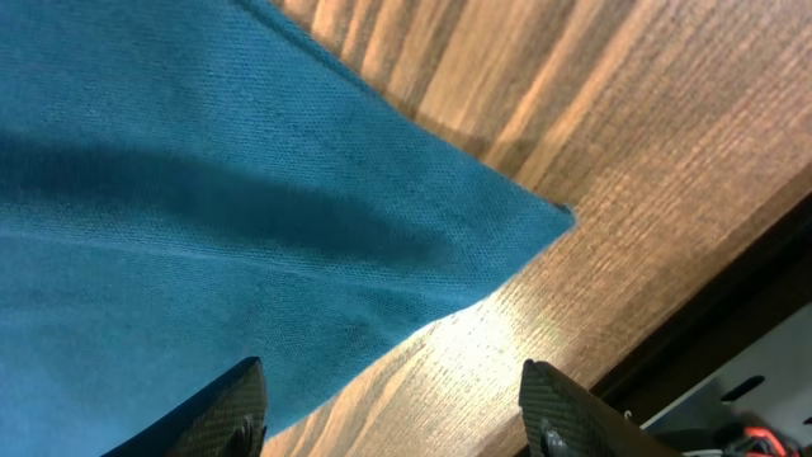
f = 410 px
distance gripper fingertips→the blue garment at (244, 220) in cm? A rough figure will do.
7 cm

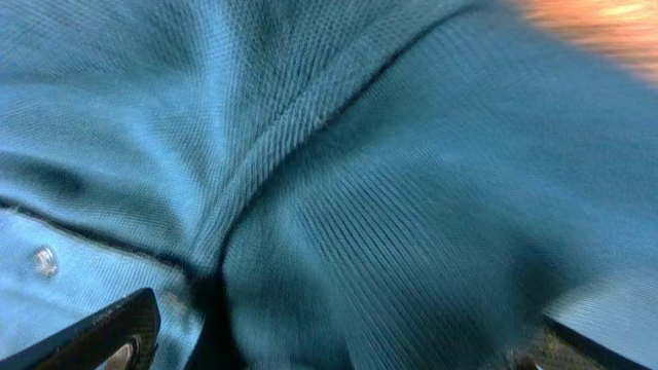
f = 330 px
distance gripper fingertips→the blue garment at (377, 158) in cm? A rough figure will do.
4 cm

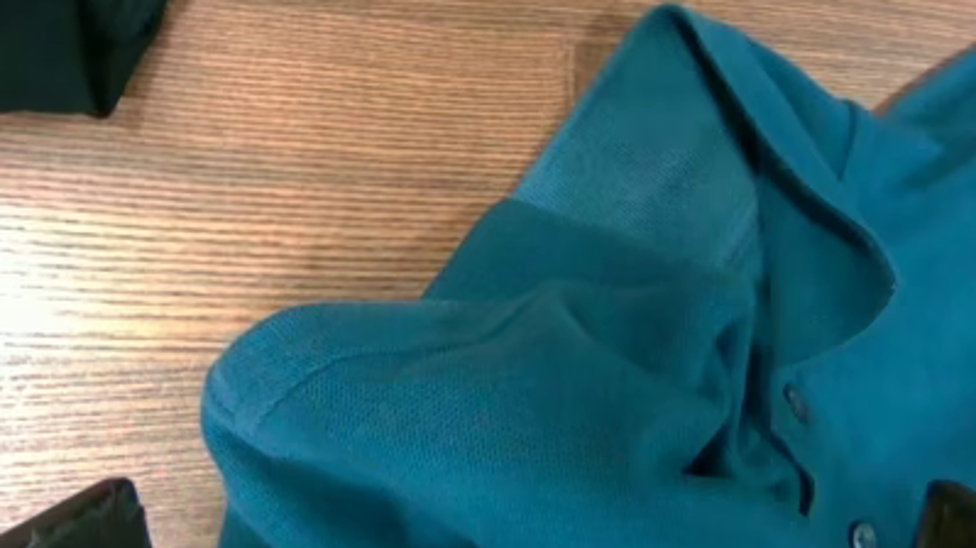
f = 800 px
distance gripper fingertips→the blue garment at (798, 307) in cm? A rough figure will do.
19 cm

